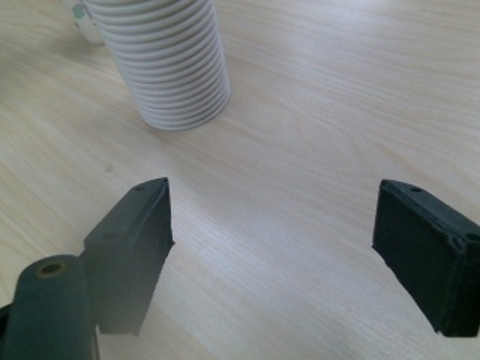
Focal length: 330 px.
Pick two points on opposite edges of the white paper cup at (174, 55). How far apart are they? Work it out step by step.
Actual span ≈ 6.6 cm
Edge pixels: (119, 68), (220, 46)
Apparent span = √((220 − 119)² + (68 − 46)²) = 103 px
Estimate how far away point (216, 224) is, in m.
0.185
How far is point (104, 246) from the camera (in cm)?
6.8
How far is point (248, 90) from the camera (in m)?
0.250
